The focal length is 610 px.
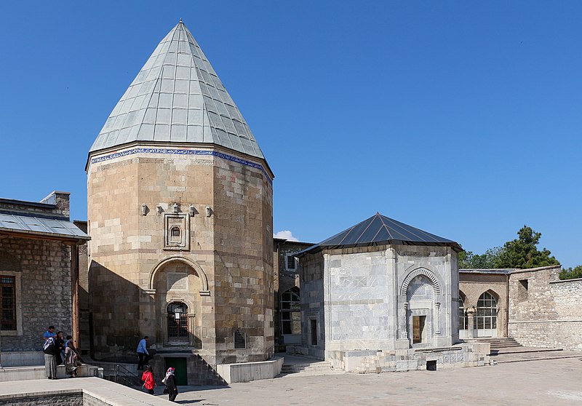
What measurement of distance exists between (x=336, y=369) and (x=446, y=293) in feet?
19.2

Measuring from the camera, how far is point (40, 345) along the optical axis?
16859 millimetres

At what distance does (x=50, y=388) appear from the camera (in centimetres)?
1364

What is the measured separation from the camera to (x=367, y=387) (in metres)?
19.2

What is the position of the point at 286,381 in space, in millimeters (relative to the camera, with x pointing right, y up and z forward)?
(-161, -6083, 20766)

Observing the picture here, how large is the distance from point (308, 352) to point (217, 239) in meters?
9.54

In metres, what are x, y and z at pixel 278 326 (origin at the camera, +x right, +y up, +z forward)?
(-0.63, -6.50, 32.12)

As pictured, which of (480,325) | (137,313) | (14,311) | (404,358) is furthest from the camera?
(480,325)

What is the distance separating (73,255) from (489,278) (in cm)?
2529

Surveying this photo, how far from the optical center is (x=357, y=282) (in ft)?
83.5

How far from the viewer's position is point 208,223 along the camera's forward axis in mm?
20734

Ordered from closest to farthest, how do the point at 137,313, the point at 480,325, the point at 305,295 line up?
the point at 137,313 → the point at 305,295 → the point at 480,325

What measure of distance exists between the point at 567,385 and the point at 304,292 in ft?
41.5

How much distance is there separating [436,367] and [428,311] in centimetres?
238

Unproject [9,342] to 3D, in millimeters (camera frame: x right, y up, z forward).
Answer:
(-7578, -3745, 16391)

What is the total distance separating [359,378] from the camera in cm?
2147

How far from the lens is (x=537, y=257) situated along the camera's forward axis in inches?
1690

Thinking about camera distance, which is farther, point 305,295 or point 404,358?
point 305,295

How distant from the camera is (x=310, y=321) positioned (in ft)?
91.5

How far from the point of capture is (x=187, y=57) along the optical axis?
2398cm

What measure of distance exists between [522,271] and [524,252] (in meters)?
9.07

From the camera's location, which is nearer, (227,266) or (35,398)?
(35,398)
